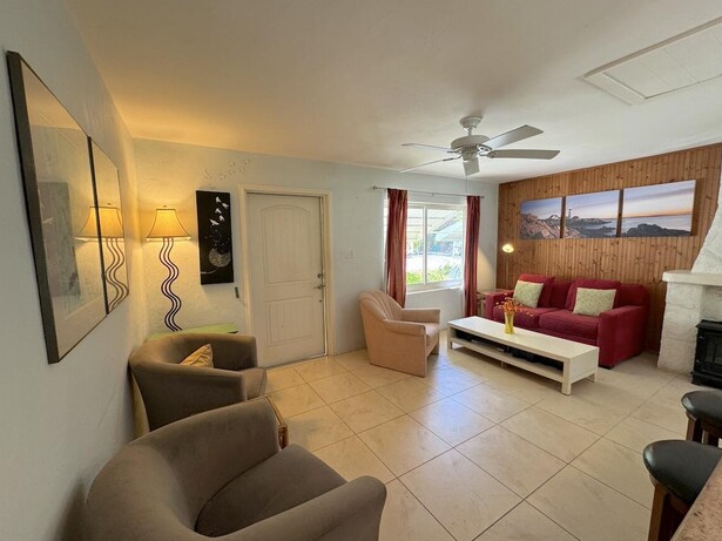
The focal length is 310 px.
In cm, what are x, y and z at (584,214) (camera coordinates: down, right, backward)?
(-78, 310, -430)

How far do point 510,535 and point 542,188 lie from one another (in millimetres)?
4645

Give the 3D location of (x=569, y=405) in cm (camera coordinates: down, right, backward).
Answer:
(115, 177, -260)

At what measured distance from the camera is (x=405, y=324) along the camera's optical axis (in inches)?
128

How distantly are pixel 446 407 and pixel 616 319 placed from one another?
2.26 m

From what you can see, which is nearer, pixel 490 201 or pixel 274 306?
pixel 274 306

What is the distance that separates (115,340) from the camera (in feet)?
5.23

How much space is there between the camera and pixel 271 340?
3.49m

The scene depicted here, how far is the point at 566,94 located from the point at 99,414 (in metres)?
3.15

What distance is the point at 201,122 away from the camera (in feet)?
7.91

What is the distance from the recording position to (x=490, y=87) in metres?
1.96

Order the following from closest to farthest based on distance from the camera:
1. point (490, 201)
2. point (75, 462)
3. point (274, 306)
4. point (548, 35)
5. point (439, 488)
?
1. point (75, 462)
2. point (548, 35)
3. point (439, 488)
4. point (274, 306)
5. point (490, 201)

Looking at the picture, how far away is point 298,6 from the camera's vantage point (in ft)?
4.19

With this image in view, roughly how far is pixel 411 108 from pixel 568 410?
271 centimetres

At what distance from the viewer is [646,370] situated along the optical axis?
3.29m

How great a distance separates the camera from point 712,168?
325cm

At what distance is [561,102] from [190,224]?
10.6 feet

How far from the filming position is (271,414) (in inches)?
56.6

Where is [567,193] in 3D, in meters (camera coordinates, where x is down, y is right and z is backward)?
(-1.12, 2.99, -4.48)

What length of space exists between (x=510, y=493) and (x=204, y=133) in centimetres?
340

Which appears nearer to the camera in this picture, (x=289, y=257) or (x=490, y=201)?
(x=289, y=257)

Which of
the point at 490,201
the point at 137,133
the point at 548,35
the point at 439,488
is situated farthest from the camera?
the point at 490,201

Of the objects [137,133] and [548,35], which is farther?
[137,133]
